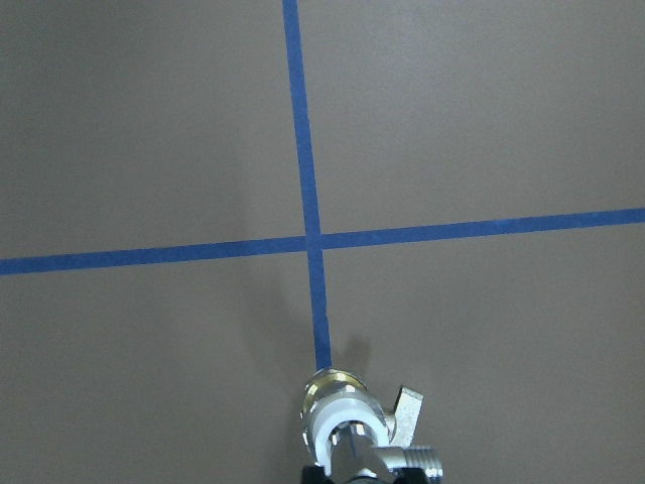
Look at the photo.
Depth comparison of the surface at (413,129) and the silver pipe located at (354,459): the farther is the surface at (413,129).
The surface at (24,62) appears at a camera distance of 11.8 inches.
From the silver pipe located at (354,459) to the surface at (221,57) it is 10.1 inches.
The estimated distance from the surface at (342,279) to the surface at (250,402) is 3.8 inches.
